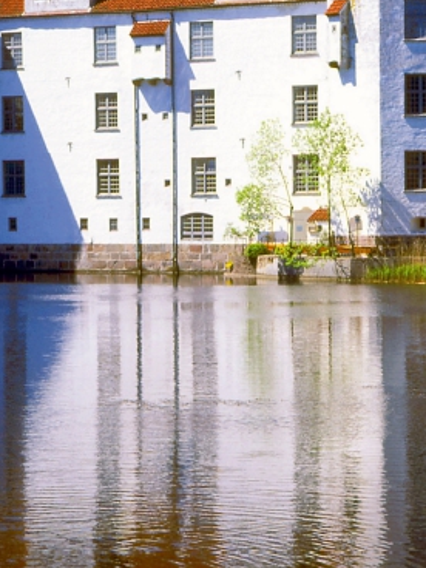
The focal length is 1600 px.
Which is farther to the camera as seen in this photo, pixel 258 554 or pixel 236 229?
pixel 236 229

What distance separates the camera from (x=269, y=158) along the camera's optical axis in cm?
5878

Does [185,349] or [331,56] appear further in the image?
[331,56]

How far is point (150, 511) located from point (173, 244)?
160 ft

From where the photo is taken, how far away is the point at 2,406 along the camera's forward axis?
755 inches

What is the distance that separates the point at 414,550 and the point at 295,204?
47.5 metres

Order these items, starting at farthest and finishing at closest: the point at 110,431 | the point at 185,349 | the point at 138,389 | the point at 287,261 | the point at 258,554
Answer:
the point at 287,261 > the point at 185,349 > the point at 138,389 > the point at 110,431 > the point at 258,554

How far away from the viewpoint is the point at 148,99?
6166 cm

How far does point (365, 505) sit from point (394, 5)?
44870mm

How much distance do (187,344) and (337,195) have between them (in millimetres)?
30173

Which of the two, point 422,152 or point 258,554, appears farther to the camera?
point 422,152

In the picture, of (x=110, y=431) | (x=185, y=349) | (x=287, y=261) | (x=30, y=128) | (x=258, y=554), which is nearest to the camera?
(x=258, y=554)

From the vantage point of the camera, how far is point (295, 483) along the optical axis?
45.5 feet

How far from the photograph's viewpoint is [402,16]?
56.1 m

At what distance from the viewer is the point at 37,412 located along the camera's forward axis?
732 inches

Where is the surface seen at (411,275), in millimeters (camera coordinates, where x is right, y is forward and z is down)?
(6196, 50055, -264)

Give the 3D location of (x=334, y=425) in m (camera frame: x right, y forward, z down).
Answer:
(1.31, 17.36, 1.52)

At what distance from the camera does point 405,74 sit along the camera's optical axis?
5623cm

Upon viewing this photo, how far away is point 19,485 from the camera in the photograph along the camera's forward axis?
1390 centimetres

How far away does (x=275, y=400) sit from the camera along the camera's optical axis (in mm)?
19568

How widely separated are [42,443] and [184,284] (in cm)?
3616

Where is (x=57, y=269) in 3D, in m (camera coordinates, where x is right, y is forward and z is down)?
(-6.12, 63.48, -0.58)

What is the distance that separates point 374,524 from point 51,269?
51958mm
